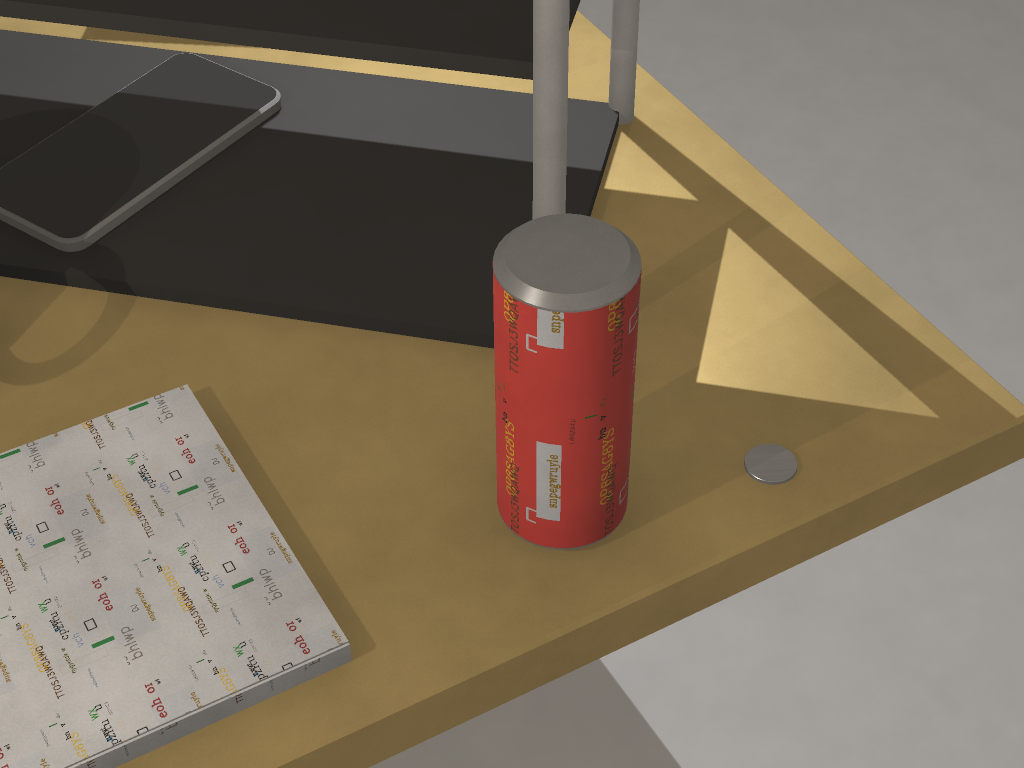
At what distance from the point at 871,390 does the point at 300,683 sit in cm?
28.3

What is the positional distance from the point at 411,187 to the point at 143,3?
189mm

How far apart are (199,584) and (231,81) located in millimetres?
338

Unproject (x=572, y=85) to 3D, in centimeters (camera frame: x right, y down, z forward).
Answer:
(3.3, -16.2, 91.0)

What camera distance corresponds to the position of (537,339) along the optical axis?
59.1 cm

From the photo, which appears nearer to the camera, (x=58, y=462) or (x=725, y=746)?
(x=58, y=462)

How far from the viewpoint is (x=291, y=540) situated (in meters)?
0.676

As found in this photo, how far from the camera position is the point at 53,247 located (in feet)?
2.622

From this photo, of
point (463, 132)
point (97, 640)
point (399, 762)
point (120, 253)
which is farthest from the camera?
point (399, 762)

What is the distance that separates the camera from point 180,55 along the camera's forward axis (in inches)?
35.58

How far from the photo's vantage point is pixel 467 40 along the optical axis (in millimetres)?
660

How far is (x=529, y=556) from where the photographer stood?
2.194 feet

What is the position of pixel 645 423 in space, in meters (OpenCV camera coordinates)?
(0.057, 0.017, 0.722)

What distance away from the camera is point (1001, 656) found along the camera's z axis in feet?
4.892

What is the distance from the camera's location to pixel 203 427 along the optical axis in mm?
707

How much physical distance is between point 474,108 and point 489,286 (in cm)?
14.4

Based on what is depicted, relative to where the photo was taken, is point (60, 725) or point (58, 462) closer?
point (60, 725)

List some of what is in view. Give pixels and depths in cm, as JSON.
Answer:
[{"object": "phone", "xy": [130, 150], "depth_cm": 84.1}]
